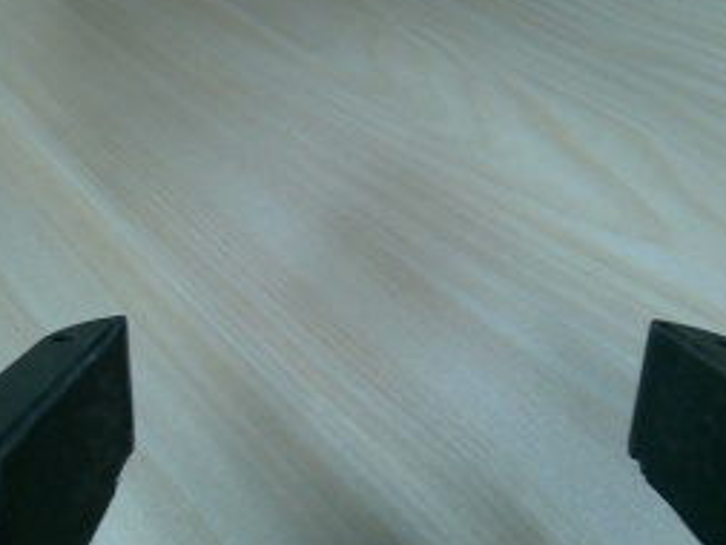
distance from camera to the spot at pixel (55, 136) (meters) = 0.200
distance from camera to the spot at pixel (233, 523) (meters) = 0.133
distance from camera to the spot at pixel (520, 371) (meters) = 0.149
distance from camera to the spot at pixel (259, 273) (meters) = 0.167
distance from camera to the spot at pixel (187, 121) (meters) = 0.200
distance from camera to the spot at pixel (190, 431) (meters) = 0.144
